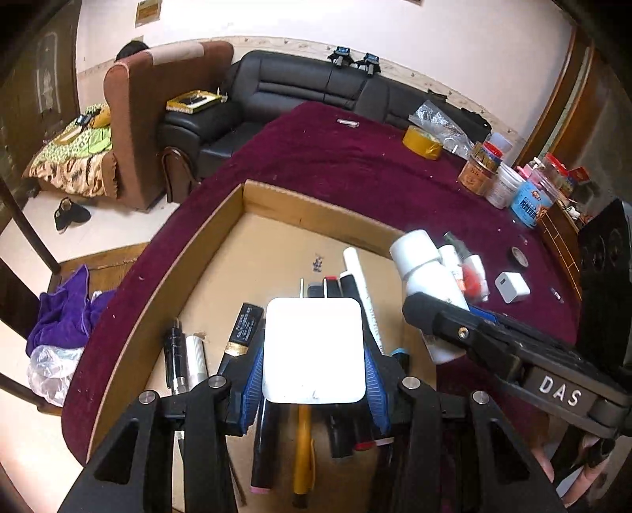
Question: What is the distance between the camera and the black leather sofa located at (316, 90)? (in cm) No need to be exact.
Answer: 117 cm

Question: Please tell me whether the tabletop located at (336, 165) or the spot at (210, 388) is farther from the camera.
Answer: the tabletop located at (336, 165)

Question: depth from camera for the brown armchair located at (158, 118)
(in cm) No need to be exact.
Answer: 88 cm

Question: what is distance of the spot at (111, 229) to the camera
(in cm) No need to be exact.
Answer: 105 cm

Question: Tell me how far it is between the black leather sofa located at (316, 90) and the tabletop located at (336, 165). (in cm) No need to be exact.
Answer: 121 cm

